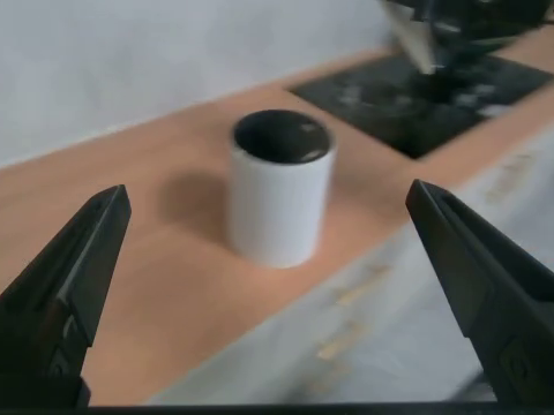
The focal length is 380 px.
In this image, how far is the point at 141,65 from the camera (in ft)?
2.690

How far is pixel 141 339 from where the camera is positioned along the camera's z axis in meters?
0.479

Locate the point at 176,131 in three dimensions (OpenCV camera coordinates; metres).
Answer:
(-0.233, -0.174, 0.852)

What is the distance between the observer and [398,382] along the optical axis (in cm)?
130.0

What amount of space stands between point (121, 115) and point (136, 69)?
0.114 m

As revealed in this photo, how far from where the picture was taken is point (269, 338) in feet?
1.675

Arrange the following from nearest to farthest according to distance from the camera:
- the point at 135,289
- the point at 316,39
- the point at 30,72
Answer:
the point at 135,289 → the point at 30,72 → the point at 316,39

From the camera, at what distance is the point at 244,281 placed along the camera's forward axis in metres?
0.564

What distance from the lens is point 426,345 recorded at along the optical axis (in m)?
1.402

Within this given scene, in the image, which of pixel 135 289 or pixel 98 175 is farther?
pixel 98 175

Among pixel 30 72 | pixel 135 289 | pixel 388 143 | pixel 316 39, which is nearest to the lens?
pixel 135 289

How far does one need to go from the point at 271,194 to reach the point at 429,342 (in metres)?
1.195

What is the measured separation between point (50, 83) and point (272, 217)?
1.810 feet

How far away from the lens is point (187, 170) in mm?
748

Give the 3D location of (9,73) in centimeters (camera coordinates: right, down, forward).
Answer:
(-49.4, -24.9, 65.2)

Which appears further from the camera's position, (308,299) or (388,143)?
(388,143)

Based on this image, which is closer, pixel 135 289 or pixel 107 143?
pixel 135 289

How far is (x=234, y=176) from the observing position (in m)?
0.498

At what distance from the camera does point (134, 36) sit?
2.533ft

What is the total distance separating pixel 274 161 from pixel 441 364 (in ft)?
4.039

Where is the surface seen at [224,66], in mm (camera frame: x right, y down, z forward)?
(-140, -370, 981)

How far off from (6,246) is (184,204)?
29.5cm

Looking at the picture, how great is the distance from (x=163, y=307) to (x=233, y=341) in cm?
11.2
